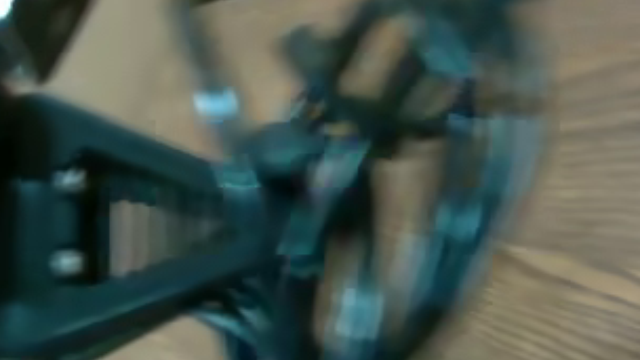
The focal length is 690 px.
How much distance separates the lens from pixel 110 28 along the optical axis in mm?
968

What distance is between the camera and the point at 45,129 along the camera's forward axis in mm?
169

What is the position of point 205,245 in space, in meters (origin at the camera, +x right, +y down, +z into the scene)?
(-0.030, 0.017, 0.175)

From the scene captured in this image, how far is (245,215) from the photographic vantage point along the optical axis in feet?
0.59

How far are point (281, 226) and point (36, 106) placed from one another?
0.07 metres

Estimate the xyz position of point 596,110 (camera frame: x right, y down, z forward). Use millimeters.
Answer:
(154, -38, 392)

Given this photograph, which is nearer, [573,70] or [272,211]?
[272,211]

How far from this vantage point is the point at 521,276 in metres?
0.38

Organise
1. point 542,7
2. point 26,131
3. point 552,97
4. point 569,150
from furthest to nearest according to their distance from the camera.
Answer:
point 542,7 > point 552,97 > point 569,150 > point 26,131

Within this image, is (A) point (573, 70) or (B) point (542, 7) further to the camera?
(B) point (542, 7)

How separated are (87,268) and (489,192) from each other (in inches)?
4.18

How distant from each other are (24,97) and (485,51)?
0.12 m

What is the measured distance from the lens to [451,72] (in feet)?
0.37

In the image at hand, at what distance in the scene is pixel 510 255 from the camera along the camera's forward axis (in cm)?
38.9

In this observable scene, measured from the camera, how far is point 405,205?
1.552ft

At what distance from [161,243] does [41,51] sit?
0.240 ft

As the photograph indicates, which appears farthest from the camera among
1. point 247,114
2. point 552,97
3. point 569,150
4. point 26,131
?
point 247,114

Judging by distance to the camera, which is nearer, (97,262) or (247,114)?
(97,262)

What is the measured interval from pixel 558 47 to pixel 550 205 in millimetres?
109

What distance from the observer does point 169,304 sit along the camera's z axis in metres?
0.17

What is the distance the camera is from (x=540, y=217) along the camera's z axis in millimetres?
387

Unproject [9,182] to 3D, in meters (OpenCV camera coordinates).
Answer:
(-0.076, 0.001, 0.164)

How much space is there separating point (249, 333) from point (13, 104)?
0.08 metres
